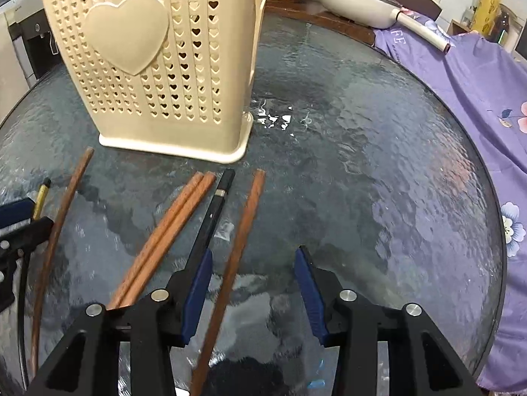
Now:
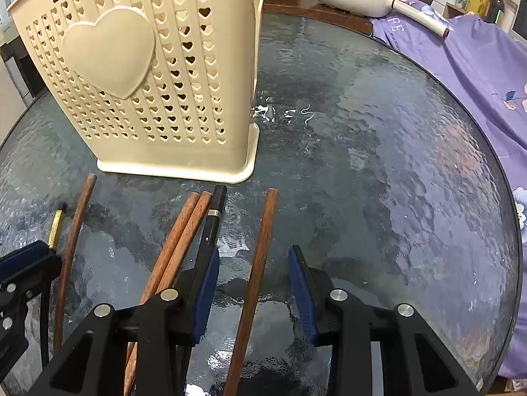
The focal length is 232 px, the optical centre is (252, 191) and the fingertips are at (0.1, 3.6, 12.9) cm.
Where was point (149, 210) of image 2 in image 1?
[142, 187]
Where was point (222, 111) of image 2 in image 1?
[220, 92]
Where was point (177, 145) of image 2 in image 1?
[177, 123]
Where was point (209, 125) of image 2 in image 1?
[207, 105]
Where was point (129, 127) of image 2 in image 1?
[134, 103]
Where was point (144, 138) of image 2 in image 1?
[147, 114]
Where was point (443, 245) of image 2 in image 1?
[423, 240]
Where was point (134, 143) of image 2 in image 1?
[137, 119]
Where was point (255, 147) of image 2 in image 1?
[248, 132]
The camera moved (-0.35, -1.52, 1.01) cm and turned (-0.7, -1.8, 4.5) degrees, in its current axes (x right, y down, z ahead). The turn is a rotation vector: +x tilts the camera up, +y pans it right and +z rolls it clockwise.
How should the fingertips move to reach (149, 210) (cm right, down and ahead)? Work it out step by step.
Same point in image 1: (142, 187)
Lens distortion: too large to triangulate
Depth ≈ 14.7 cm
Right of the camera ≈ -7.1 cm
Down from the camera ≈ 1.3 cm
From the fingertips = (right, down, depth) − fingertips = (-7.1, 1.3, 14.7) − (0.1, 3.6, 12.9) = (-7.2, -2.3, 1.8) cm
Between the fingers? no
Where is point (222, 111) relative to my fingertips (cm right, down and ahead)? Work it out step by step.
Same point in image 1: (220, 92)
Lens distortion: too large to triangulate
Depth ≈ 10.9 cm
Right of the camera ≈ -1.5 cm
Down from the camera ≈ -4.0 cm
From the fingertips = (right, down, depth) − fingertips = (-1.5, -4.0, 10.9) − (0.1, 3.6, 12.9) = (-1.6, -7.6, -2.0) cm
Between the fingers? no
